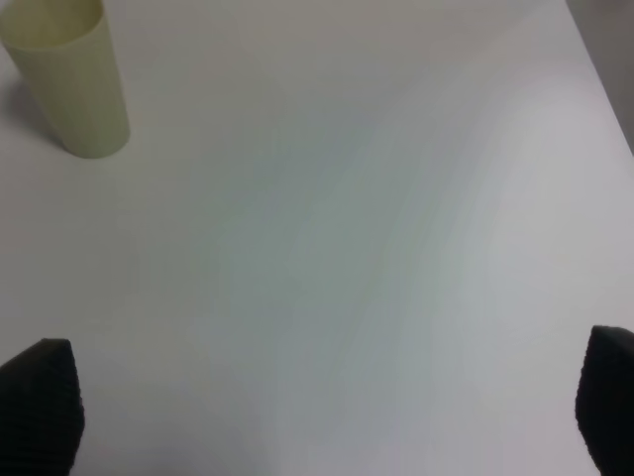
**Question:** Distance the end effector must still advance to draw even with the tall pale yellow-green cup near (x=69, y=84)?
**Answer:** Roughly 312 millimetres

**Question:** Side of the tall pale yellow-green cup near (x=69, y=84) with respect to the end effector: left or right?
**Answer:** Left

